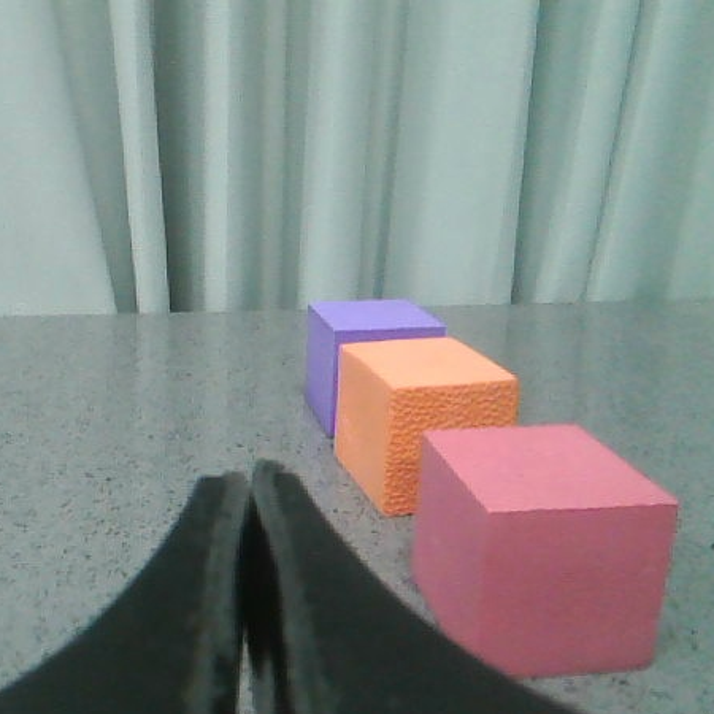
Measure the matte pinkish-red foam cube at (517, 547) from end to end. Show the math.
Actual size ≈ 8.2 cm
Edge pixels: (415, 537), (668, 563)
Apparent size = √((668 − 415)² + (563 − 537)²) = 254 px
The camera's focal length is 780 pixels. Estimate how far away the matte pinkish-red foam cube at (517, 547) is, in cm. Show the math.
Distance = focal length × actual size ÷ apparent size = 780 × 8.2 ÷ 254 = 25.2 cm
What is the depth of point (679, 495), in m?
0.360
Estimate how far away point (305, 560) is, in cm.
9.0
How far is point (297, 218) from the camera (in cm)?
67.8
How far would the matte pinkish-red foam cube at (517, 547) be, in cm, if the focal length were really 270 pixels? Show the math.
Distance = focal length × actual size ÷ apparent size = 270 × 8.2 ÷ 254 = 8.7 cm
